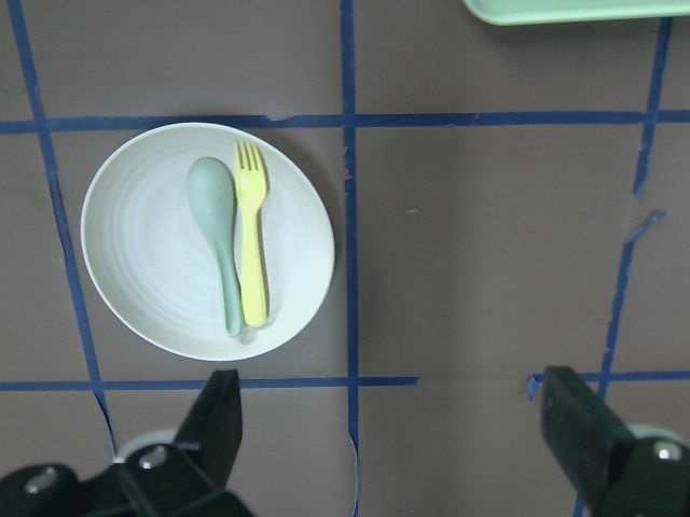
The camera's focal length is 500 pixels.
Operator: Which of the point at [477, 317] and the point at [585, 102] is the camera farther from? Answer in JSON.
Robot: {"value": "point at [477, 317]"}
Operator: which of the point at [29, 203] and the point at [149, 434] does the camera see from farther away
Answer in JSON.
Robot: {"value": "point at [149, 434]"}
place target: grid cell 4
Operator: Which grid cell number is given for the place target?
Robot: Grid cell 4
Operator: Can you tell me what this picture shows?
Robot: A gripper is above a taped surface where a pale green spoon and a yellow fork lie on a round white dish, with part of a light green object at the top edge.
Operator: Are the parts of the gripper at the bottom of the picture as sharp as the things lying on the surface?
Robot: No, the dark gripper parts look blurrier than the things on the surface.
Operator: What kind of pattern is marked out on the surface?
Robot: Strips of blue tape form a rough grid across the greyish-brown surface.
